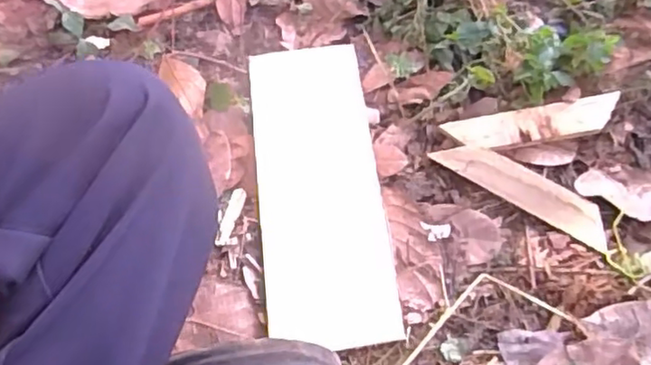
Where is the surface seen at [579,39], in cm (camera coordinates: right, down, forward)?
(23.6, -13.3, 58.6)

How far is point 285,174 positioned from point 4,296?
0.995 ft

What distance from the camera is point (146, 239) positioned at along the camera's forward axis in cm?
36.9

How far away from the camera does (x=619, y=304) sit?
493 millimetres

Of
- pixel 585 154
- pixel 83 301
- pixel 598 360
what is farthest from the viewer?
pixel 585 154

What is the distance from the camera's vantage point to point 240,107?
624 mm

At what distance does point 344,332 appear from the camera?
1.690 feet

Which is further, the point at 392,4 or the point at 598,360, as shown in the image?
the point at 392,4

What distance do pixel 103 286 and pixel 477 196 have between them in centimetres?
34.5

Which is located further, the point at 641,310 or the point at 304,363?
the point at 641,310

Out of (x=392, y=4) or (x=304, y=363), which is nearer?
(x=304, y=363)

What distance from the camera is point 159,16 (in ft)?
2.315

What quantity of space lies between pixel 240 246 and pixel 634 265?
0.327 meters

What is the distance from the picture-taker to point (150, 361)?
401mm

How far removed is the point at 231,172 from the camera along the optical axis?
600 mm

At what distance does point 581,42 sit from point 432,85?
143 mm

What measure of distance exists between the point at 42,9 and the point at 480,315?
587 mm

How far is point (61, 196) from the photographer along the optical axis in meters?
0.350

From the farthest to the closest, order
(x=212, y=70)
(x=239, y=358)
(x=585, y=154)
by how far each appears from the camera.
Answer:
(x=212, y=70), (x=585, y=154), (x=239, y=358)

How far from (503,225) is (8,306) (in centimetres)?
39.3

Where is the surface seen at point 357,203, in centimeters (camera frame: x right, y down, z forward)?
(3.0, 2.0, 57.9)

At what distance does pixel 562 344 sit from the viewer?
48.1 cm

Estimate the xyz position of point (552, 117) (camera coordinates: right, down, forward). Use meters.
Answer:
(0.209, -0.059, 0.579)
